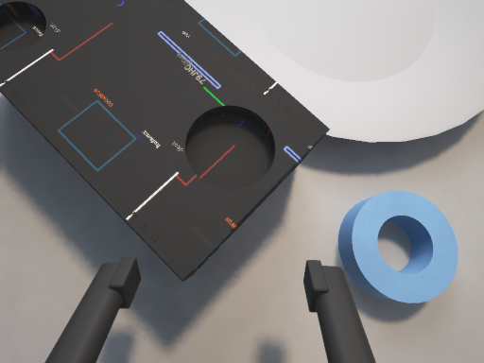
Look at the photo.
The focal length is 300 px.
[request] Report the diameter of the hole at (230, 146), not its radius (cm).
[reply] 3.9 cm
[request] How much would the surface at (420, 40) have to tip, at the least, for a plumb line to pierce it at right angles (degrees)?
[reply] 0°
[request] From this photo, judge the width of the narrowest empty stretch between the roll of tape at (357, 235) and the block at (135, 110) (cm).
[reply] 4.2 cm
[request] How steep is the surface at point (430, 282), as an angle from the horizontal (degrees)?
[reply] 0°
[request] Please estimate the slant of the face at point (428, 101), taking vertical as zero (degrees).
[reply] 68°
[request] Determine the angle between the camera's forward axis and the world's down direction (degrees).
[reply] 16°
